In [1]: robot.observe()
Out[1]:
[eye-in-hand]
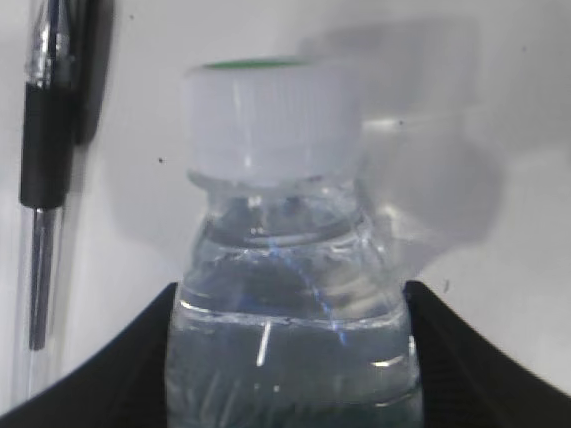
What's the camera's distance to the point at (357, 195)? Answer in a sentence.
The camera is 12.5 cm from the point at (357, 195).
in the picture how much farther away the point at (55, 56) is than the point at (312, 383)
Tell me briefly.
by 2.1 cm
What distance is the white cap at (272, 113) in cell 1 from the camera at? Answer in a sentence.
I'd say 11.5 cm.
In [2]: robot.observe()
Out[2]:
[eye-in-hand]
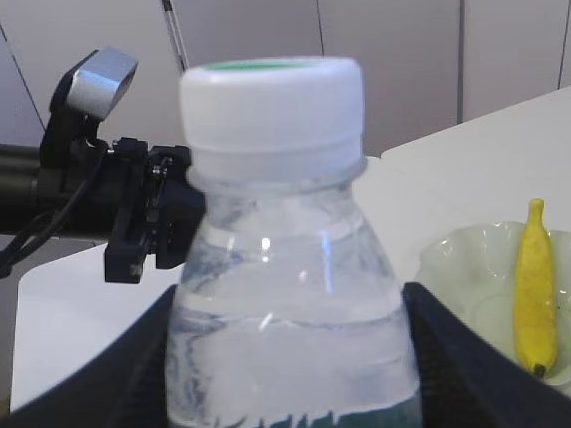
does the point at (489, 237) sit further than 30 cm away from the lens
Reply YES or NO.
YES
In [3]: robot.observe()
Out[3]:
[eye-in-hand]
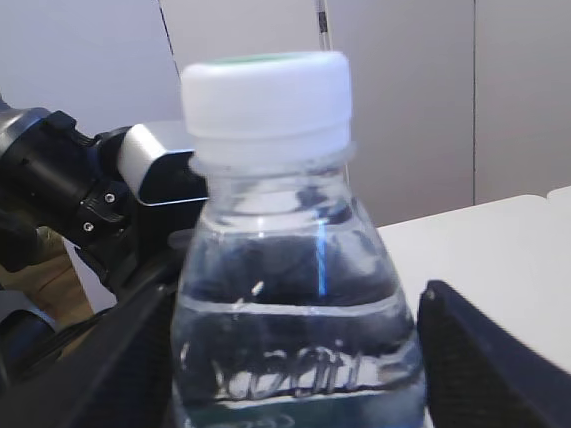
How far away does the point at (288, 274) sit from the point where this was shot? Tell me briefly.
About 9.5 cm.
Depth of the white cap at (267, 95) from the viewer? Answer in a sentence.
The white cap at (267, 95) sits about 9.3 cm away.
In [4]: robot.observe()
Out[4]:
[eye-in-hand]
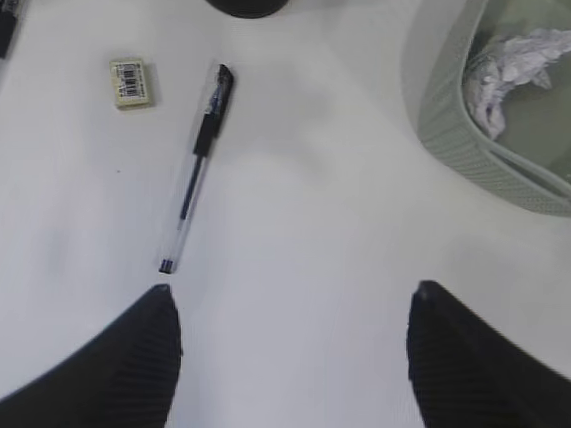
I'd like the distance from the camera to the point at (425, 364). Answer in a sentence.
It's about 10.7 cm away.
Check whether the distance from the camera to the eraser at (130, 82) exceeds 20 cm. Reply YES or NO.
YES
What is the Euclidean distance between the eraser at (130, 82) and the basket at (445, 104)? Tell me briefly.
Straight line: 20.7 cm.
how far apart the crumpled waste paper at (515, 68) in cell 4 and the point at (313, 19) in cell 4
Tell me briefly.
14.9 cm
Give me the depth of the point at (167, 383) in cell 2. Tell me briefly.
9.2 cm or so.
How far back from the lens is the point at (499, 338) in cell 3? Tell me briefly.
Looks like 9.0 cm.
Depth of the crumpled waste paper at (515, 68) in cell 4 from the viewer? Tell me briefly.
31.4 cm from the camera.
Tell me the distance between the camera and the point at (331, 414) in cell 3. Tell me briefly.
Maybe 9.5 cm.
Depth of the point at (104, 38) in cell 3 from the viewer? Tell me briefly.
Depth: 121.1 cm.
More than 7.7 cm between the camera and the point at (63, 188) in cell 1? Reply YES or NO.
YES
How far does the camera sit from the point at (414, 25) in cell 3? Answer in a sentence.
I'd say 122.5 cm.
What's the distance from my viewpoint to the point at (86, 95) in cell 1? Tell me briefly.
Looks like 11.6 cm.
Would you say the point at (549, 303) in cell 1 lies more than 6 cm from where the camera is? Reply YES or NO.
YES
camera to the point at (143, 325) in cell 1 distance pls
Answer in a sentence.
The camera is 9.6 cm from the point at (143, 325) in cell 1.
